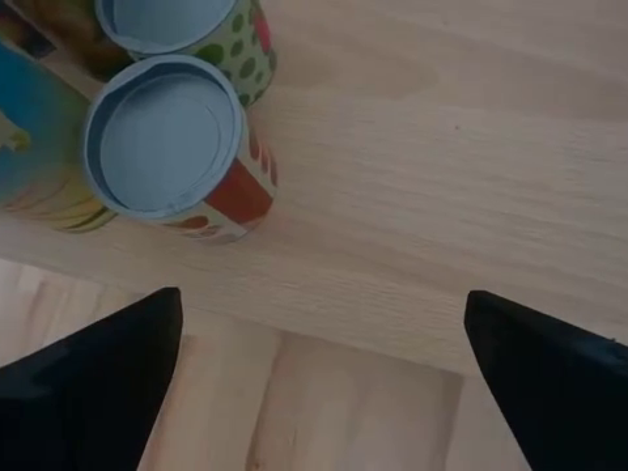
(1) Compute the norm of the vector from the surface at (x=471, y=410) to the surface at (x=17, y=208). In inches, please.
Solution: Around 12.3 inches
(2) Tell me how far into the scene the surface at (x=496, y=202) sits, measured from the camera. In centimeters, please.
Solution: Around 19.9 centimeters
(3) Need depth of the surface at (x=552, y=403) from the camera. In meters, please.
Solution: Around 0.080 meters
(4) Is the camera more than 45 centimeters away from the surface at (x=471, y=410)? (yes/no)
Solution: No
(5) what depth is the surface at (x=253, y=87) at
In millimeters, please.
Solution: Around 211 millimeters
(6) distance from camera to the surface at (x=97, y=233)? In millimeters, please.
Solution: Around 219 millimeters
